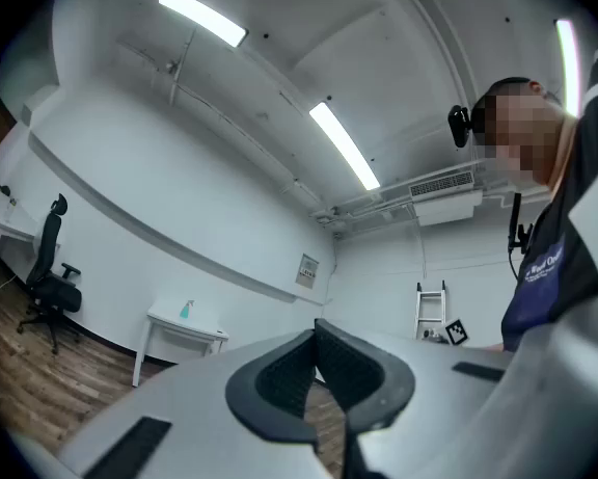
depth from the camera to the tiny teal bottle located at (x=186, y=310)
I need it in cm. Approx. 141 cm
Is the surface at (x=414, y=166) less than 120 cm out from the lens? No
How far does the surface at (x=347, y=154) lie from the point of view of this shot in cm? Approx. 157 cm
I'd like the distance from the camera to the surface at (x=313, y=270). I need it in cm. Approx. 294 cm
